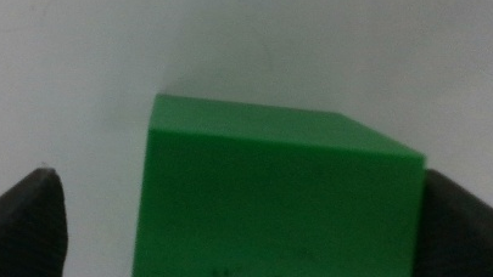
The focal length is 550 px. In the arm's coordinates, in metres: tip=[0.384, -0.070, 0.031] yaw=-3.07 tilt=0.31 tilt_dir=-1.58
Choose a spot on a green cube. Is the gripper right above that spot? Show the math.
Green cube: at (276, 196)
Going straight down, the gripper lands at: (234, 213)
Error right in the image ~ 0.007 m
Error up in the image ~ 0.009 m
Image right, in the arm's axes = (cos(yaw), sin(yaw)) = (cos(-3.07), sin(-3.07)) = (-0.997, -0.072)
Image up, in the arm's axes = (-sin(yaw), cos(yaw)) = (0.072, -0.997)
Move = error right * image right + error up * image up = 0.007 * (-0.997, -0.072) + 0.009 * (0.072, -0.997) = (-0.006, -0.009) m
Goal = tip + move = (0.384, -0.070) + (-0.006, -0.009) = (0.378, -0.079) m
Distance to move = sqrt((-0.006)**2 + (-0.009)**2) = 0.011 m
Lined up (within 0.02 m)? 0.011 < 0.02, so yes
